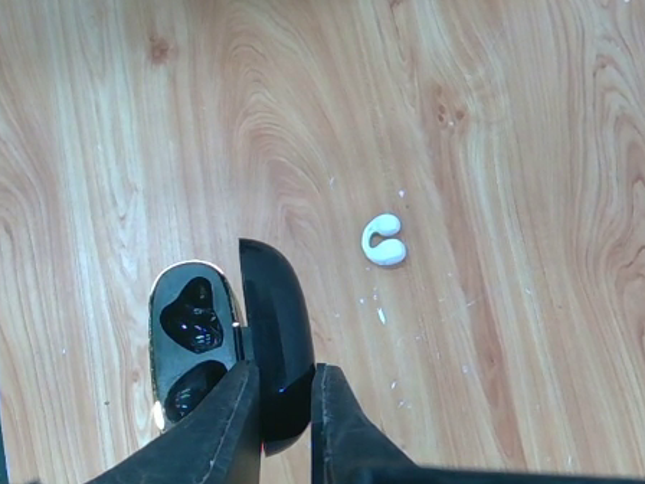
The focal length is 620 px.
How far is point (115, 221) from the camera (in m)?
0.343
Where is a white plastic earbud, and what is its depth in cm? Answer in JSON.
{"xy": [388, 254], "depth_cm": 33.4}
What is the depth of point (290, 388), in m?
0.137
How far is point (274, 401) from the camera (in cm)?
13.6
